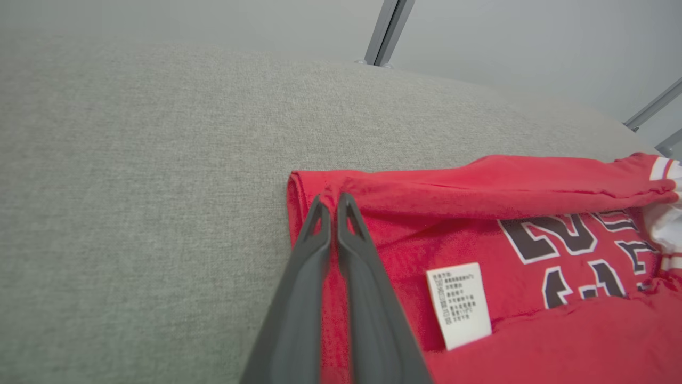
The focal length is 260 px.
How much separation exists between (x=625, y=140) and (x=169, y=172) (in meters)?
0.551

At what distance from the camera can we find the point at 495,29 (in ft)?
1.926

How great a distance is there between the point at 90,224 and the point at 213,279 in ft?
0.210

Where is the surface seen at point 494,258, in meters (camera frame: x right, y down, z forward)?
(0.091, 0.043, 0.152)

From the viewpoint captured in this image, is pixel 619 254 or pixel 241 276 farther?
pixel 619 254

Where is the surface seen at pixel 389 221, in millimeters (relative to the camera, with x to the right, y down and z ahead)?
(26, 19, 137)

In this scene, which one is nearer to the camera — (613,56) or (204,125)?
(204,125)

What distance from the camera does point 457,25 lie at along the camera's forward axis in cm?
57.2

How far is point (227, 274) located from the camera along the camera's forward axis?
0.118 metres

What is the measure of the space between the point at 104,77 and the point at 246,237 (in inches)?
6.89

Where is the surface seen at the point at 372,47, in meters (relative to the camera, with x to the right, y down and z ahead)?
(0.072, -0.310, 0.584)

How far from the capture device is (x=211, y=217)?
132mm

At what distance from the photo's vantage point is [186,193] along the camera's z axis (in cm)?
13.7

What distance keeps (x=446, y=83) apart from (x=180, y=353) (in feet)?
1.105

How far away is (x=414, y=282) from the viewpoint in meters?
0.129

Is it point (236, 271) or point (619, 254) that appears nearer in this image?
point (236, 271)

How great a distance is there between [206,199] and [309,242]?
8.6 cm

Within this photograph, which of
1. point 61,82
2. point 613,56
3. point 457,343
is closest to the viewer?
point 457,343

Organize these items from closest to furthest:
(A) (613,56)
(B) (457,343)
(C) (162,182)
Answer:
(B) (457,343) → (C) (162,182) → (A) (613,56)

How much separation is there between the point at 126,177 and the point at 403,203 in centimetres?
14.6

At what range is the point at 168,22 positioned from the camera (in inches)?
18.52

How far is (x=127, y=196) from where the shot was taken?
129 millimetres

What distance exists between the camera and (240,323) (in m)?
0.107
